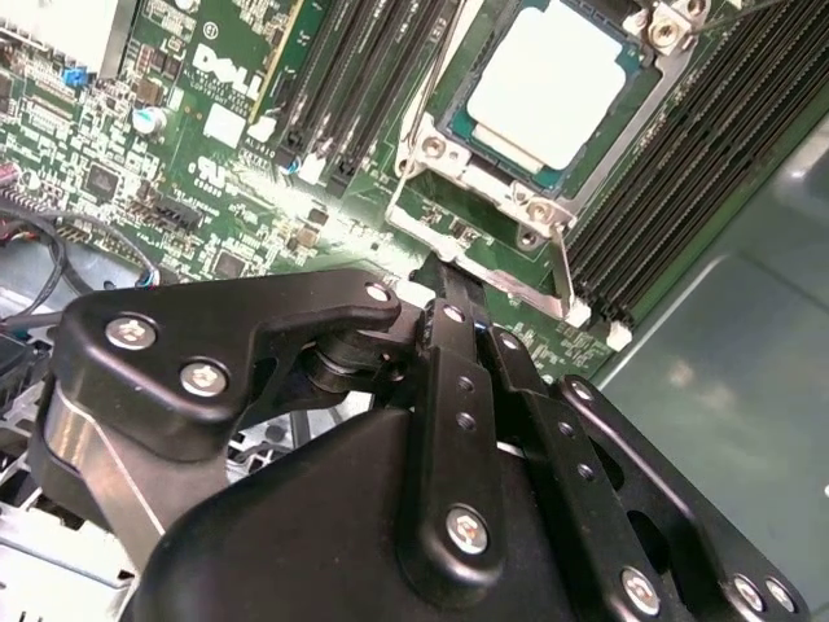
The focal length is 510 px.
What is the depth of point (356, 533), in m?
0.062
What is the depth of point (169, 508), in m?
0.061
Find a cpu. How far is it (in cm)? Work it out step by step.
Position in the image: (551, 80)
Edge pixels: (494, 54), (597, 125)
Span in pixels = √((597 - 494)² + (125 - 54)²) = 125 px
True span ≈ 4.4 cm
Depth = focal length · true span / span in pixels = 510 · 4.4 / 125 = 18.0 cm
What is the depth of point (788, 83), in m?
0.177
